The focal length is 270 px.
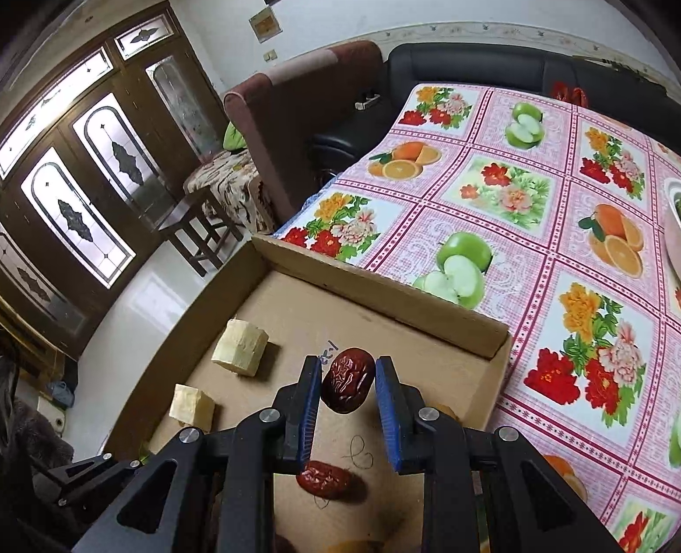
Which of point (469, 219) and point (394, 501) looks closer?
point (394, 501)

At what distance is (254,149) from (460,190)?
1.130m

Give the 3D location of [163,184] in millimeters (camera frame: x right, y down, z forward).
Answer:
(-1884, -1012, 2302)

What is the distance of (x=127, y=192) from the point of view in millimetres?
2003

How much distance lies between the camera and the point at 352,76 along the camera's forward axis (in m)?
1.153

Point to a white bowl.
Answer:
[676,247]

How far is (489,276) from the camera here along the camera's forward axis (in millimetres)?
172

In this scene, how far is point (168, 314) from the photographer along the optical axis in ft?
5.519

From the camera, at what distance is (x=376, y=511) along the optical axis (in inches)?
3.96

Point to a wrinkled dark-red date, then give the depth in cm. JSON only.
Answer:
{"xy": [348, 381], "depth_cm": 11.2}

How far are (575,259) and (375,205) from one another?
18.8cm

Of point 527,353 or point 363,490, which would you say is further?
point 527,353

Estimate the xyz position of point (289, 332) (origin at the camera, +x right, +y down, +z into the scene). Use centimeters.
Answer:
(-3.7, 4.0, 18.9)

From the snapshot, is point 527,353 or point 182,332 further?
point 182,332

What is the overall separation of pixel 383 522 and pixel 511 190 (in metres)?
0.282

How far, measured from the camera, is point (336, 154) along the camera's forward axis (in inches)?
43.40

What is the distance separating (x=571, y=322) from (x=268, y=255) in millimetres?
236

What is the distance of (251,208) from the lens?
152.2cm

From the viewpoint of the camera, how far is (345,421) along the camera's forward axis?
0.455 ft
